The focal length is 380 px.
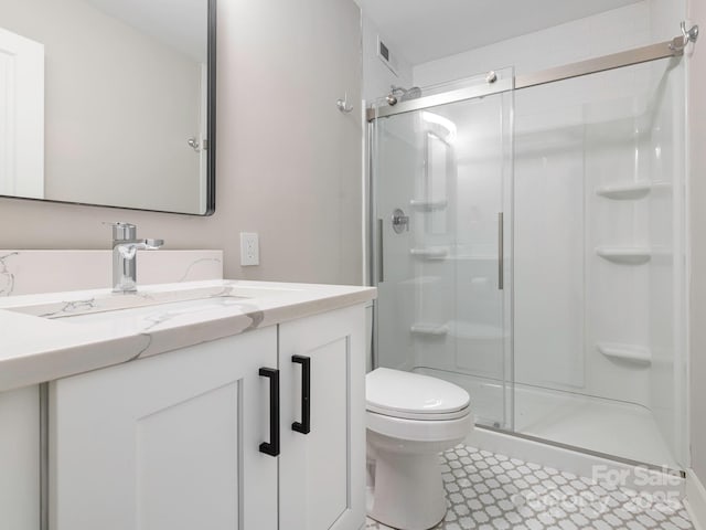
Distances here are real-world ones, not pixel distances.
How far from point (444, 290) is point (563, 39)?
5.32ft

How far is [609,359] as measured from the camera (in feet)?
6.88

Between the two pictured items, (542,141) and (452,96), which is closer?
(452,96)

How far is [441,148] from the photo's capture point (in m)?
2.08

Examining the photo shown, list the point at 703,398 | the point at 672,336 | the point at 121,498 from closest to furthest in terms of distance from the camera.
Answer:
the point at 121,498, the point at 703,398, the point at 672,336

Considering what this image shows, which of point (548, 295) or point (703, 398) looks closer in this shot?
point (703, 398)

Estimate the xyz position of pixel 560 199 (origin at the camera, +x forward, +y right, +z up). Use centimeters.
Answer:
(222, 121, 38)

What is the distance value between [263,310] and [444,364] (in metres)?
1.82

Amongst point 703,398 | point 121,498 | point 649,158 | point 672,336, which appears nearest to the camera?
point 121,498

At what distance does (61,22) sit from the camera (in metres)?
0.82

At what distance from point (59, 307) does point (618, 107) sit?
253 cm

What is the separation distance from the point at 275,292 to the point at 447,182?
4.88ft

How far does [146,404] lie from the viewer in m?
0.41

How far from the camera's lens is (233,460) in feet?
1.69

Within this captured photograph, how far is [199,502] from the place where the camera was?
47cm

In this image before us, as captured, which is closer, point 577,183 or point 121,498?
point 121,498

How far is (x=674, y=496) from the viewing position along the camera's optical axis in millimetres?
1379

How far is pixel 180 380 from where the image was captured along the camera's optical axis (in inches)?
17.5

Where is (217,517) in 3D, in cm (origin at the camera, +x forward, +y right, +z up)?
(49, -17, -33)

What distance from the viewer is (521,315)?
2.31 m

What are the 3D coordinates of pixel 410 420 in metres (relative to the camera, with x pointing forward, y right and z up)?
(1.19, 0.18, -0.49)

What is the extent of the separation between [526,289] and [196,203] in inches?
77.1

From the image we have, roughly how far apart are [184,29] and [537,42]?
210cm
